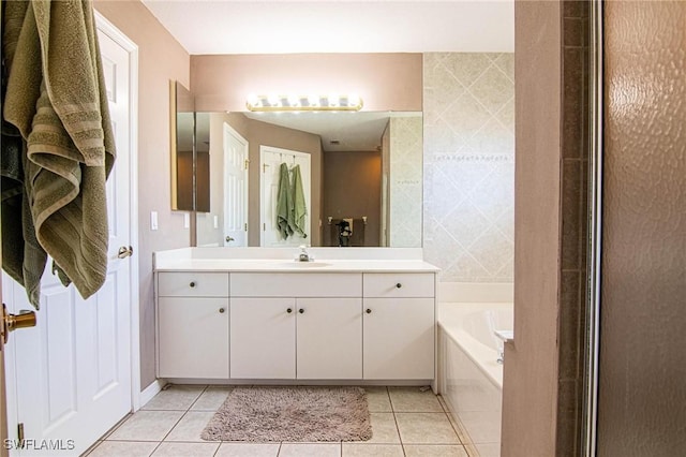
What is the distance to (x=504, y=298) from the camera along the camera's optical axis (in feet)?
9.12

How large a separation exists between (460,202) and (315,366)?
154 centimetres

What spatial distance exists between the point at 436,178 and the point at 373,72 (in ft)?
2.99

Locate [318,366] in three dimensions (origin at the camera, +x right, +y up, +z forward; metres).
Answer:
(-0.15, -0.86, 2.34)

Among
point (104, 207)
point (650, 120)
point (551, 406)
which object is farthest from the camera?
point (104, 207)

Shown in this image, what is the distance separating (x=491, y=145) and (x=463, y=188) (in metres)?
0.37

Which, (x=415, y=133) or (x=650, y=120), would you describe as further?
(x=415, y=133)

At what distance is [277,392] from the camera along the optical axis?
233cm

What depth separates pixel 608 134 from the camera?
587 millimetres

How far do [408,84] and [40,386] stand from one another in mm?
2702

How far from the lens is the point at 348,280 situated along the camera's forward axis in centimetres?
234

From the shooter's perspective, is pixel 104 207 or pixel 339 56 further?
pixel 339 56

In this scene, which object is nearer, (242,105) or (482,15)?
(482,15)

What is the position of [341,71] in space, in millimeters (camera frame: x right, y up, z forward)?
(-12, 1159, 2783)

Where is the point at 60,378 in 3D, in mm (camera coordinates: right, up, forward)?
(-1179, -624, 1574)

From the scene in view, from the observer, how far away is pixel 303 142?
9.42 ft

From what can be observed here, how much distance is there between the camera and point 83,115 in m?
0.74

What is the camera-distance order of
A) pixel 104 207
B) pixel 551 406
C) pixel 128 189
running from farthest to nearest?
pixel 128 189 > pixel 104 207 > pixel 551 406

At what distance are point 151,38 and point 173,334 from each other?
1798 mm

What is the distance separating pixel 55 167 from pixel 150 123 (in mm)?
1737

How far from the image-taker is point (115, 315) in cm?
195

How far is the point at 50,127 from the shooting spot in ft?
2.34

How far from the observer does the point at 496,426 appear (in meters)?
1.54
